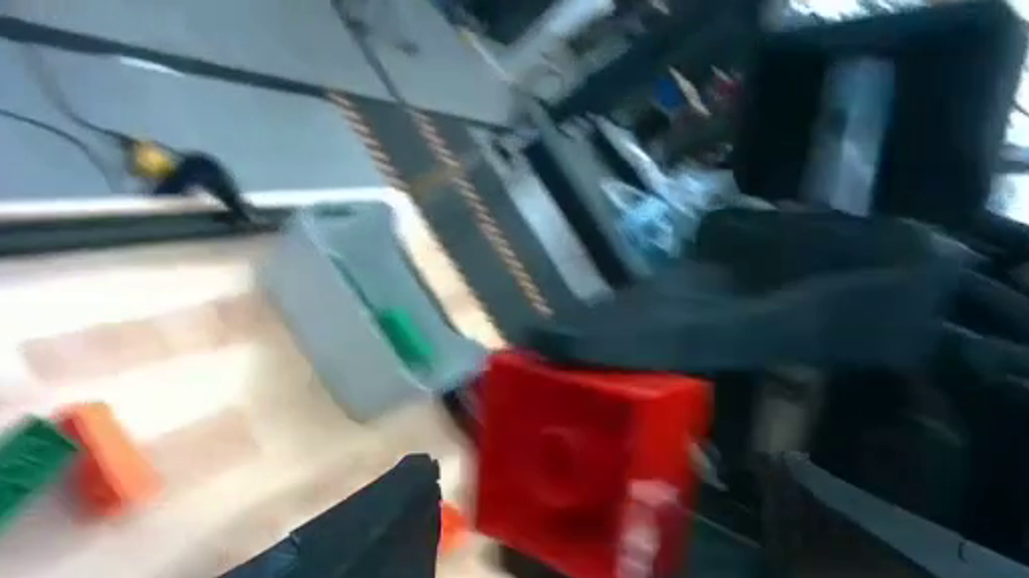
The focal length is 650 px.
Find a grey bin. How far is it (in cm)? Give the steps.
Position in the image: (335, 272)
Endpoints: (300, 212), (421, 393)
Size in pixels = √((421 - 300)² + (393 - 212)²) = 218 px
True size ≈ 18.2 cm
Depth = focal length × true size / size in pixels = 650 × 18.2 / 218 = 54.3 cm
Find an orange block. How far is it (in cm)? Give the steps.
Position in the image: (117, 476)
Endpoints: (78, 405), (128, 504)
Size in pixels = √((128 - 78)² + (504 - 405)²) = 111 px
True size ≈ 6.4 cm
Depth = focal length × true size / size in pixels = 650 × 6.4 / 111 = 37.5 cm
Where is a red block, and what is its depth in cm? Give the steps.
Position in the image: (586, 482)
Endpoints: (480, 461), (693, 493)
Size in pixels = √((693 - 480)² + (493 - 461)²) = 215 px
True size ≈ 3.6 cm
Depth = focal length × true size / size in pixels = 650 × 3.6 / 215 = 10.9 cm
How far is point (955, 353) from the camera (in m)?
0.147
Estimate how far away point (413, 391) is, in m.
0.547
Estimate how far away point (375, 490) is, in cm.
8.9
